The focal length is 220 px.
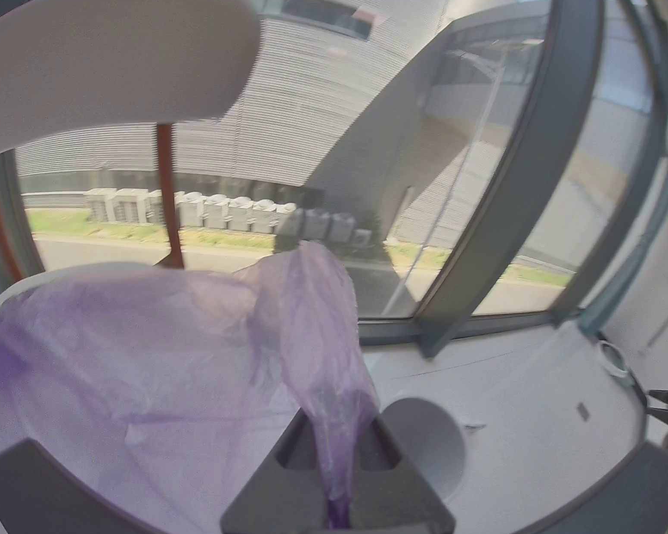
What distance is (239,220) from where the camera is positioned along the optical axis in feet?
1.780

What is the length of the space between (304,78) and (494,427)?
1172mm

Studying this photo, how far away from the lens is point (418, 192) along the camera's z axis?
0.566 m

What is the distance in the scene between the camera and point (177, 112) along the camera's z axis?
16.2cm

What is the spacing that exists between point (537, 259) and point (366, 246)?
96.0cm

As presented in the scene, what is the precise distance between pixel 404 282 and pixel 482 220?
0.323 metres

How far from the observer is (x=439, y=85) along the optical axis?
1.327 ft

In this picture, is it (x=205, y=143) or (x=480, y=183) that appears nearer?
(x=205, y=143)

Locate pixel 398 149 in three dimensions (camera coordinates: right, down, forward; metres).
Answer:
(0.153, -0.278, 0.485)

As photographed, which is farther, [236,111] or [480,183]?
[480,183]

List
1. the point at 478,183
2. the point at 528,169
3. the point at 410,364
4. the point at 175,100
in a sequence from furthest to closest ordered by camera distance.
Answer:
1. the point at 410,364
2. the point at 478,183
3. the point at 528,169
4. the point at 175,100

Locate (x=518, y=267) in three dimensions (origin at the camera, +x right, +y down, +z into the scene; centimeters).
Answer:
(88.4, -0.3, 88.7)

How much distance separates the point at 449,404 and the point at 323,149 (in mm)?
876

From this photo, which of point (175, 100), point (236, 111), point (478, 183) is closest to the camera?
point (175, 100)

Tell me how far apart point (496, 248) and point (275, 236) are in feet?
2.043

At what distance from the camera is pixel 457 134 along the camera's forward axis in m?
0.480

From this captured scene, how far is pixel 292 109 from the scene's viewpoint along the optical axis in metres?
0.398

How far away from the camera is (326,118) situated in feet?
1.375

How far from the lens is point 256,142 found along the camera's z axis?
1.397 feet

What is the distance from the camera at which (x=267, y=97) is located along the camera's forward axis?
37.4cm

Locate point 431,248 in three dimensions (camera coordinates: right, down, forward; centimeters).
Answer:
(31.4, -6.0, 69.1)

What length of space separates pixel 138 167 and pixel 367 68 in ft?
1.795
